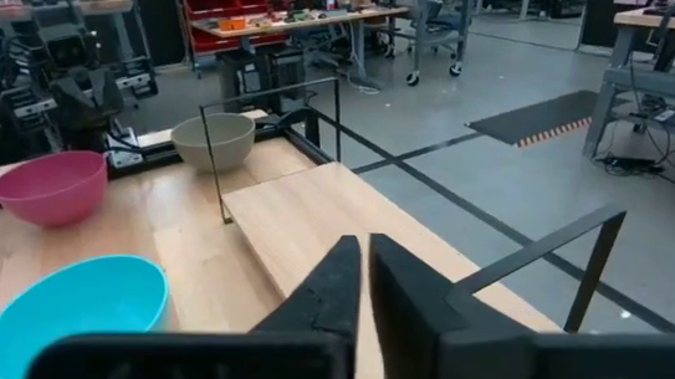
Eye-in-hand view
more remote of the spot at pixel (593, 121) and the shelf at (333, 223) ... the spot at pixel (593, 121)
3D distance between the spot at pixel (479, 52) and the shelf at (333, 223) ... 4.7m
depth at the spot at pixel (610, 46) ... 4.2m
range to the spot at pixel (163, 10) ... 4.0m
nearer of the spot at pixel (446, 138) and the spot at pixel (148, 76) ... the spot at pixel (148, 76)
